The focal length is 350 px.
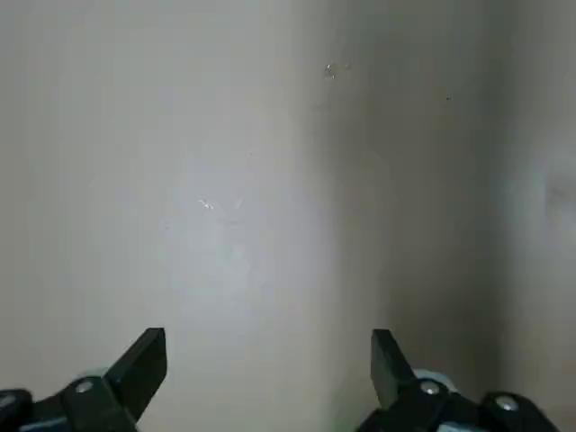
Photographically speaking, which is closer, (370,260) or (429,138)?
(429,138)

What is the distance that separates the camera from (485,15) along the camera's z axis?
1.599 ft

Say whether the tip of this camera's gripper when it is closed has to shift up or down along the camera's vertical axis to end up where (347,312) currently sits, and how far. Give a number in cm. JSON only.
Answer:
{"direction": "down", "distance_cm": 10.2}

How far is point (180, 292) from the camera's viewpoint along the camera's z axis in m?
0.573

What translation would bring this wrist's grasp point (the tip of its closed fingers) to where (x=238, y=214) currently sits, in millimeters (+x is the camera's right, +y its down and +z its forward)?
(-72, -61, 390)

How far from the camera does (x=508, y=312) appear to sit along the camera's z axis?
58.4 centimetres

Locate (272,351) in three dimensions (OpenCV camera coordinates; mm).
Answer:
(-30, 223, 597)

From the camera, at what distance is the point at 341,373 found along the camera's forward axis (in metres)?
0.606

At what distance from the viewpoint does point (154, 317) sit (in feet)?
1.911

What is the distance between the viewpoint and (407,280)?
1.873ft

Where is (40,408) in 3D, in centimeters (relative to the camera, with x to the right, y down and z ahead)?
(-7.0, 5.2, 9.7)

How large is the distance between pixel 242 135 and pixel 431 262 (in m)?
0.360

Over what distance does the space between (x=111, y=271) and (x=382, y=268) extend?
0.441 meters

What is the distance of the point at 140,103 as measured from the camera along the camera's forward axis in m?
0.509

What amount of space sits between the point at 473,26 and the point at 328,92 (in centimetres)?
22.4

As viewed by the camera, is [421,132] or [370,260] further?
[370,260]

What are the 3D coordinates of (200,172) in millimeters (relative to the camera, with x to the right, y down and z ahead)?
(-136, -74, 532)

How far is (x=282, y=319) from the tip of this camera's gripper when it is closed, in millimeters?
444

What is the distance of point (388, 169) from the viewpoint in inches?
20.96

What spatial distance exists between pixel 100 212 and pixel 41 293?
0.582ft

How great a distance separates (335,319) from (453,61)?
1.428ft

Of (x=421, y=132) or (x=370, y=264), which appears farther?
(x=370, y=264)

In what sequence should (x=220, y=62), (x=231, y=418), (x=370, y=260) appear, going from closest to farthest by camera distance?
1. (x=220, y=62)
2. (x=370, y=260)
3. (x=231, y=418)

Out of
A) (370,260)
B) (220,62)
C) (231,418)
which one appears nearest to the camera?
(220,62)

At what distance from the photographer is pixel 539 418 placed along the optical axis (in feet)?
0.278

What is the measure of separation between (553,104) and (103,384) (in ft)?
2.121

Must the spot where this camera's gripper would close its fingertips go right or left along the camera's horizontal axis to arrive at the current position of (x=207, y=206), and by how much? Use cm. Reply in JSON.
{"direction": "left", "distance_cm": 11.9}
